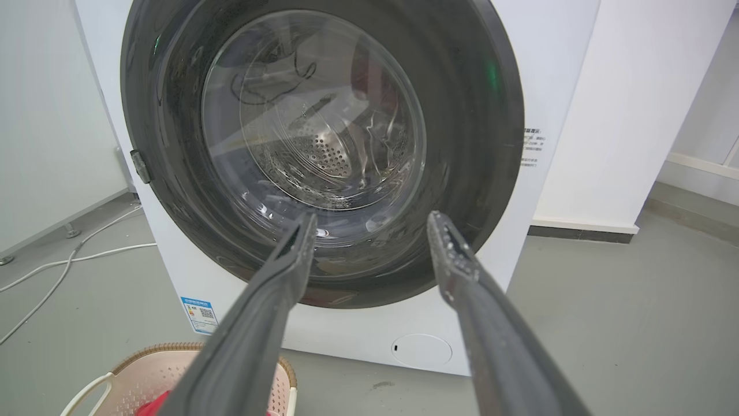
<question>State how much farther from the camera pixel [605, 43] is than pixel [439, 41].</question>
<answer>about 399 millimetres</answer>
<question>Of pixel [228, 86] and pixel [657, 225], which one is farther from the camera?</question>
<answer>pixel [657, 225]</answer>
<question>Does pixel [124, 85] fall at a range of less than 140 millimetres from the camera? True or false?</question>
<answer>false</answer>
